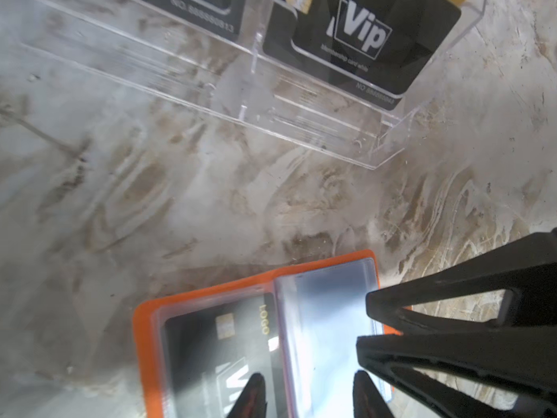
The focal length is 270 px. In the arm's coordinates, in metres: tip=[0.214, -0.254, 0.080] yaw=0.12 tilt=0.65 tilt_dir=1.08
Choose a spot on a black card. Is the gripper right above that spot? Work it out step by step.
Black card: pixel (222, 343)
Spot straight below the gripper: (264, 343)
Error right in the image ≈ -0.022 m
Error up in the image ≈ 0.004 m
Image right, in the arm's axes = (cos(yaw), sin(yaw)) = (cos(0.12), sin(0.12)) = (0.993, 0.120)
Image up, in the arm's axes = (-sin(yaw), cos(yaw)) = (-0.120, 0.993)
Move = error right * image right + error up * image up = -0.022 * (0.993, 0.120) + 0.004 * (-0.120, 0.993) = (-0.022, 0.001) m
New position = tip + move = (0.214, -0.254) + (-0.022, 0.001) = (0.192, -0.253) m
Length of the move = sqrt((-0.022)^2 + 0.001^2) = 0.022 m
Lined up (within 0.02 m)? 0.022 >= 0.02, so no
